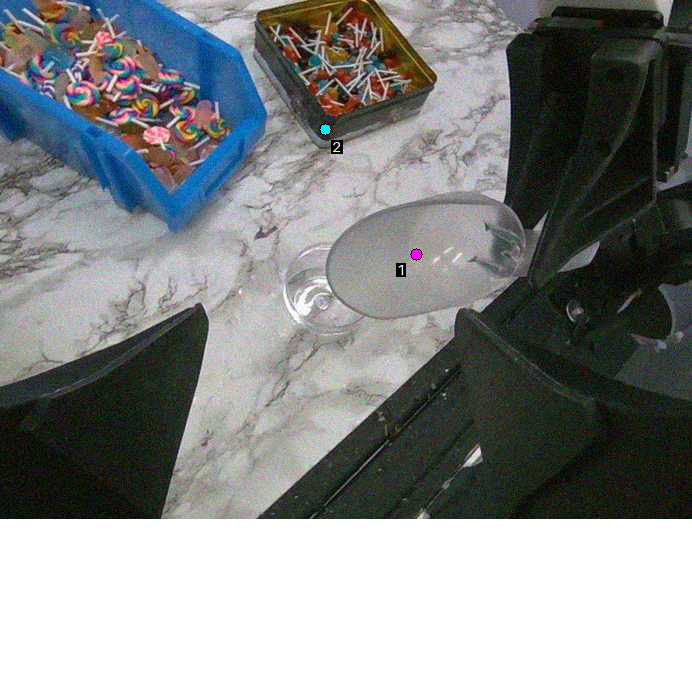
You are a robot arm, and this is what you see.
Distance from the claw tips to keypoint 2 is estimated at 0.37 m.
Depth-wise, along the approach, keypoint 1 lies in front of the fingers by 0.04 m.
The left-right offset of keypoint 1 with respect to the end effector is 0.03 m right.
